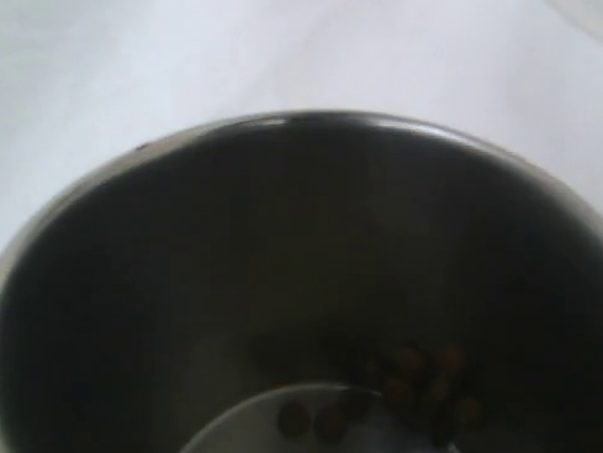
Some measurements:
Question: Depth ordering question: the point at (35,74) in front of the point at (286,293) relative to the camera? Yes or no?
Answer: no

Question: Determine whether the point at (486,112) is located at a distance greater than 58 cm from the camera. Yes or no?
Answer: no

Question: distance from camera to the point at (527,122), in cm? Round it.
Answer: 32

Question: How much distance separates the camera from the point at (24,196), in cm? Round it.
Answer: 32

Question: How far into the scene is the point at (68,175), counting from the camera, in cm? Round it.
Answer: 32

